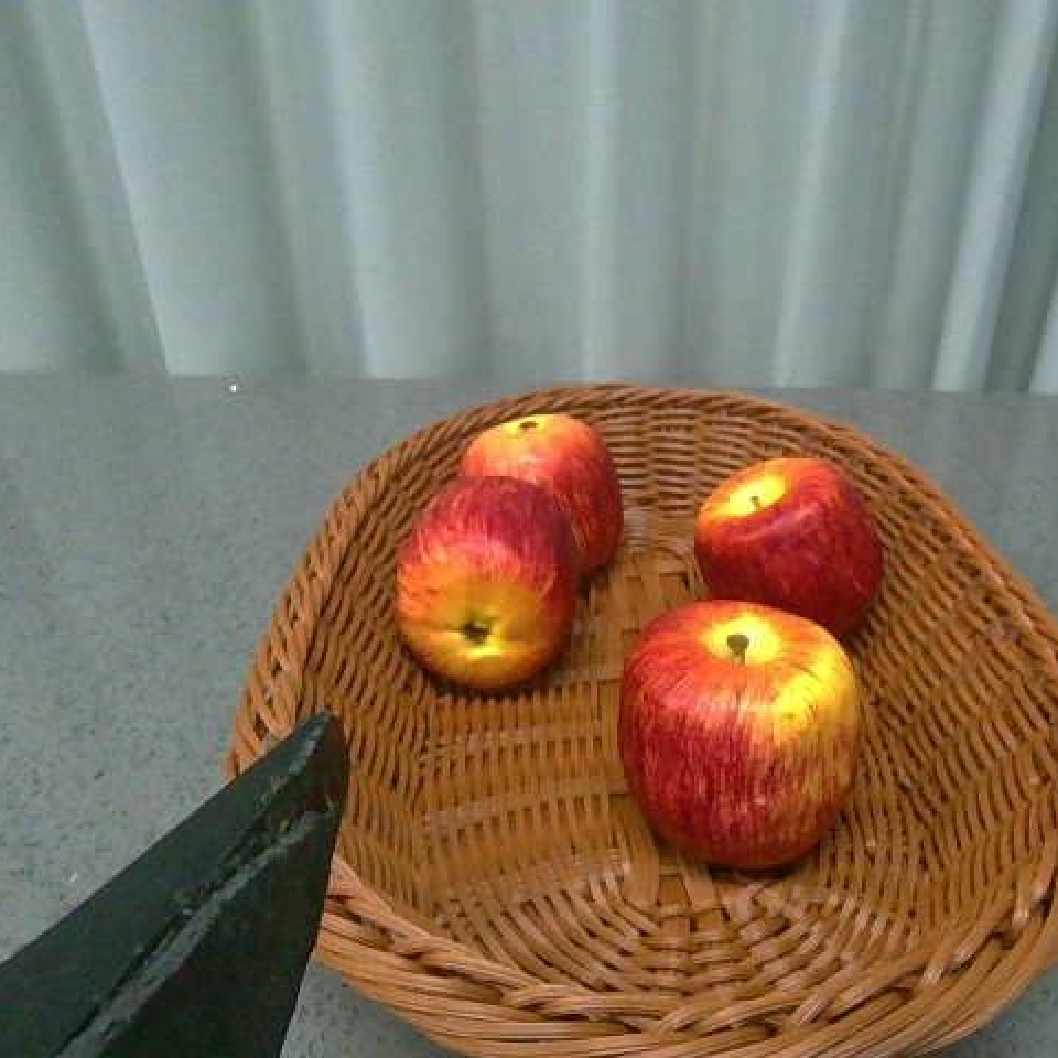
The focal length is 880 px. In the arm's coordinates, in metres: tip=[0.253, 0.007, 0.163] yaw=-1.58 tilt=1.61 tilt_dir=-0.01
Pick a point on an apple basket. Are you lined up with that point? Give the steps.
Apple basket: pixel (360, 884)
Spot straight below the gripper: below the image
Error right in the image ≈ -0.061 m
Error up in the image ≈ 0.048 m
Image right, in the arm's axes = (cos(yaw), sin(yaw)) = (cos(-1.58), sin(-1.58)) = (-0.009, -1.000)
Image up, in the arm's axes = (-sin(yaw), cos(yaw)) = (1.000, -0.009)
Move = error right · image right + error up · image up = -0.061 · (-0.009, -1.000) + 0.048 · (1.000, -0.009) = (0.049, 0.061) m
New position = tip + move = (0.253, 0.007) + (0.049, 0.061) = (0.302, 0.068) m
Distance to move = √(0.049² + 0.061²) = 0.078 m
Lined up (within 0.02 m)? 0.078 ≥ 0.02, so no
